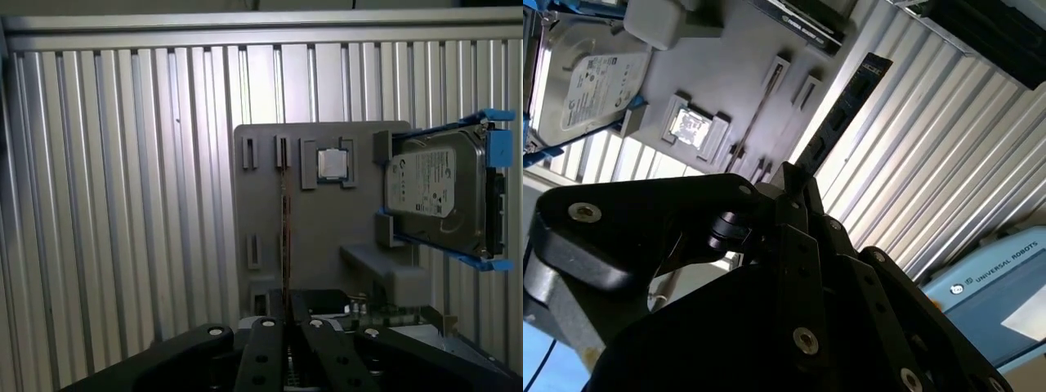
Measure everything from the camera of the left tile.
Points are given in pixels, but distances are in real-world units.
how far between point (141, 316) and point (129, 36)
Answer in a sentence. In the real scene, point (141, 316) and point (129, 36) are separated by 31.4 cm, point to point.
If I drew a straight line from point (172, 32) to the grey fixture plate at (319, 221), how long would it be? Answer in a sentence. A string stretched from point (172, 32) to the grey fixture plate at (319, 221) would measure 26.8 cm.
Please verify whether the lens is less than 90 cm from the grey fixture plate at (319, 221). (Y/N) Y
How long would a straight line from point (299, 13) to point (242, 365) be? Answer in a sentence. As the crow flies, point (299, 13) to point (242, 365) is 37.9 cm.
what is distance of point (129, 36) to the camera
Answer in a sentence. As far as I can tell, point (129, 36) is 35.0 cm from the camera.
